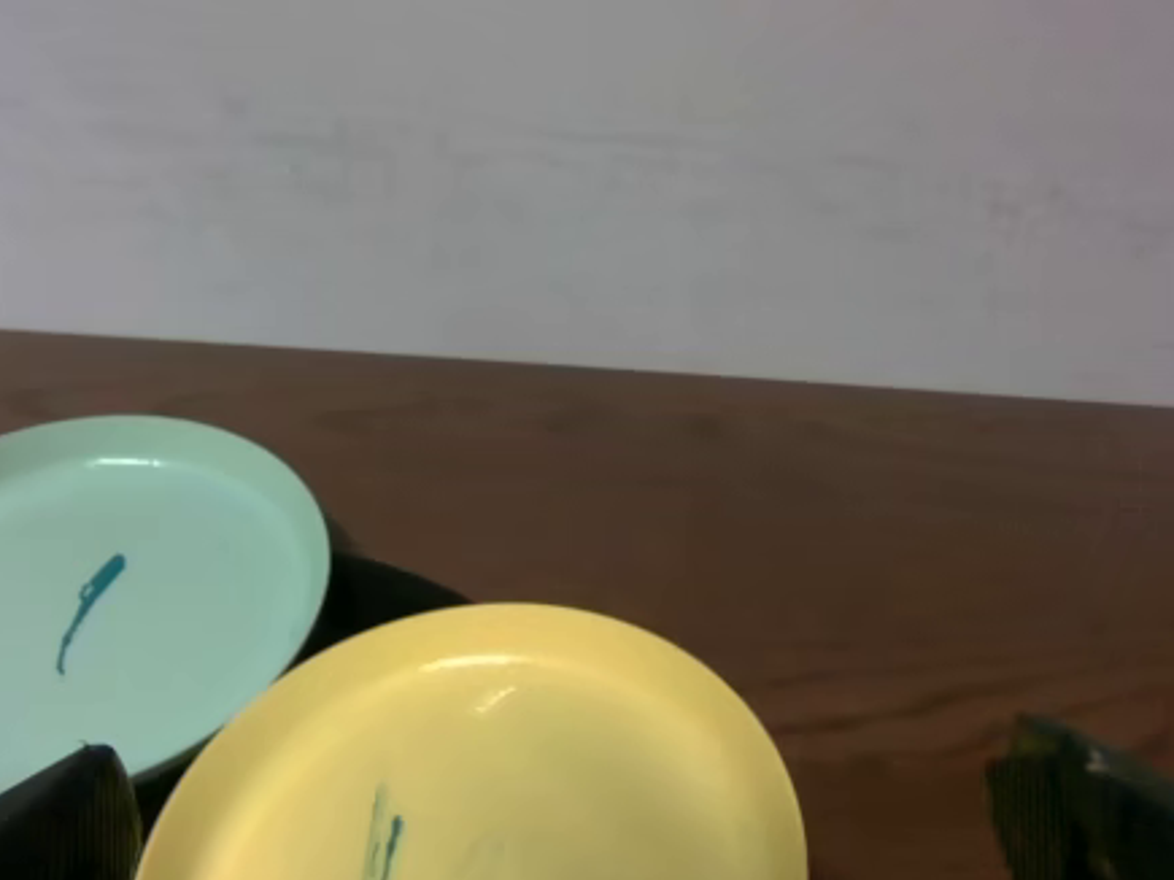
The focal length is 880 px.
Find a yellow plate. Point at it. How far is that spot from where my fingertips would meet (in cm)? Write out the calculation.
Where the fingertips would meet: at (538, 804), depth ≈ 9.5 cm
Yellow plate: at (492, 808), depth ≈ 26.8 cm
Forward = object depth - fingertip depth = 26.8 - 9.5 = 17.3 cm
Right of the fingertips ≈ -1.4 cm
Down from the fingertips ≈ 6.5 cm
Distance = √(forward² + right² + down²) = √(17.3² + (-1.4)² + 6.5²) = 18.5 cm
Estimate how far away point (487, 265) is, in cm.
58.6
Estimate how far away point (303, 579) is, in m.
0.336
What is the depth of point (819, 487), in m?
0.489
